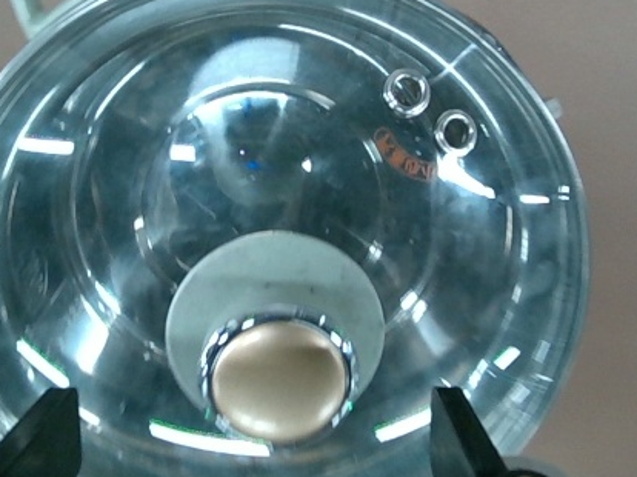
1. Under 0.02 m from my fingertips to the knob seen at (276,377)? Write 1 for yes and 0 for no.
1
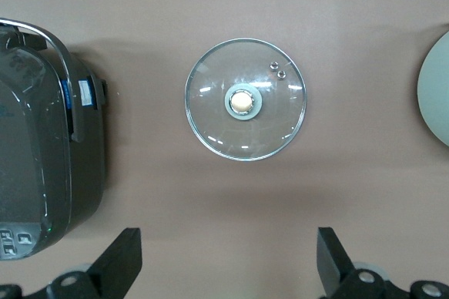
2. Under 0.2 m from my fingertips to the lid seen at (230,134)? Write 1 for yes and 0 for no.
0
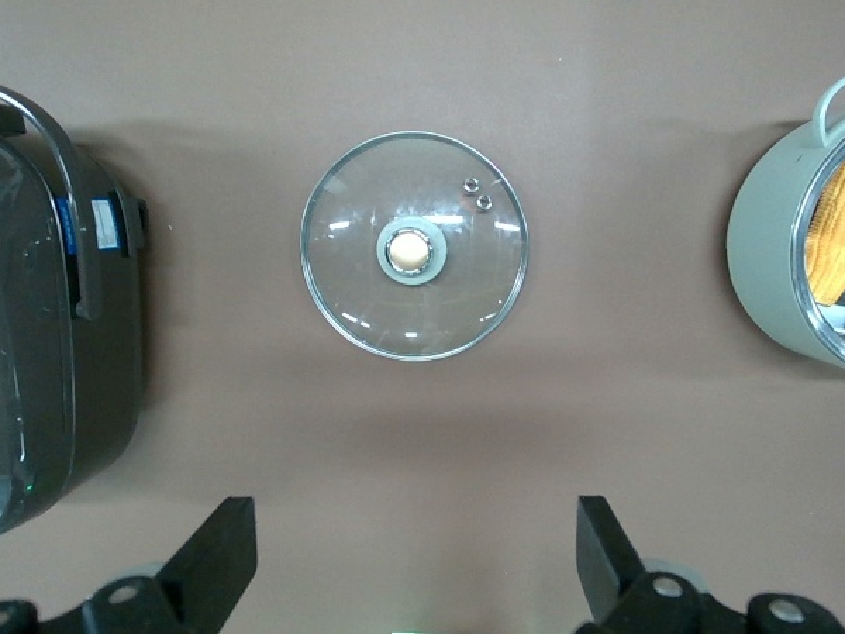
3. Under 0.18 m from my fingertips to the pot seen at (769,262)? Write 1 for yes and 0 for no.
0
